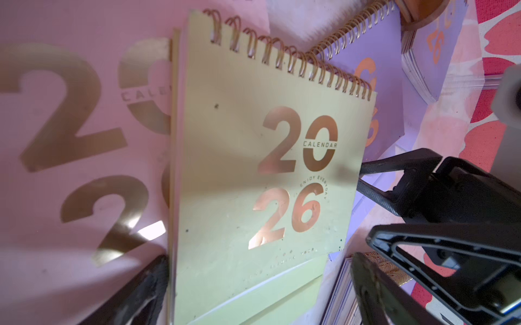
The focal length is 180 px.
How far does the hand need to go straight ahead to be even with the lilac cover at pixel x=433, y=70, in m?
0.203 m

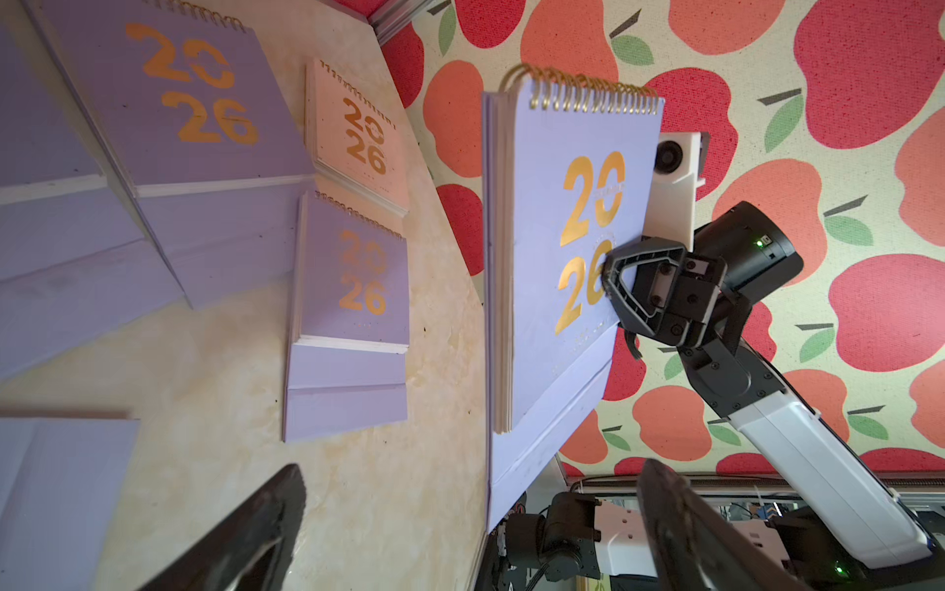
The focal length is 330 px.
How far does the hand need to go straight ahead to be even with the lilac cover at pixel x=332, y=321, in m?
0.209 m

